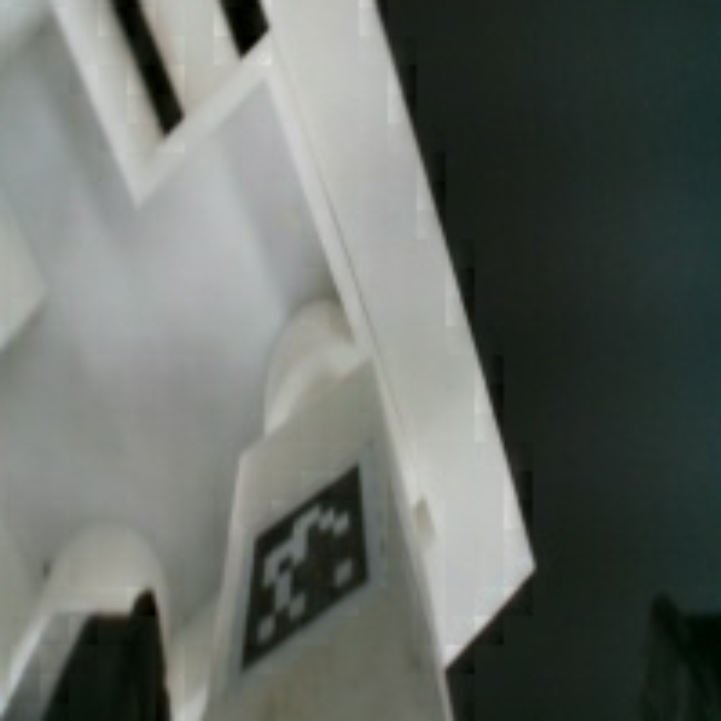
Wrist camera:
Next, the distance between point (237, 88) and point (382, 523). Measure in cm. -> That's roughly 6.3 cm.
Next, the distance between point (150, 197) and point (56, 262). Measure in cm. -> That's roughly 2.5 cm.
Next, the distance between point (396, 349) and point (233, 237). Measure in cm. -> That's roughly 4.7 cm.
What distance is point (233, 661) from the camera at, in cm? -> It's roughly 8.7 cm from the lens.
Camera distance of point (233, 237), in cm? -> Point (233, 237) sits about 14.9 cm away.
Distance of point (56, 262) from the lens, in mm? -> It's about 143 mm away.
